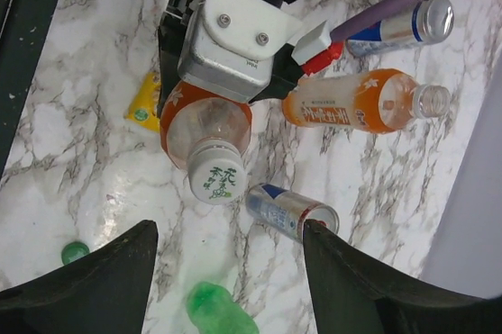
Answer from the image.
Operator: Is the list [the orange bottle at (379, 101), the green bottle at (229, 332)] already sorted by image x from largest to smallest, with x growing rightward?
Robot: Yes
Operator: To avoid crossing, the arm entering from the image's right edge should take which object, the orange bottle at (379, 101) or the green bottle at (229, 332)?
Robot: The orange bottle
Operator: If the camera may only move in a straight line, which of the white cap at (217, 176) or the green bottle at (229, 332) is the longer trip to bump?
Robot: The green bottle
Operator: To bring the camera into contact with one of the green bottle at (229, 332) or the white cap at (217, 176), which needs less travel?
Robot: The white cap
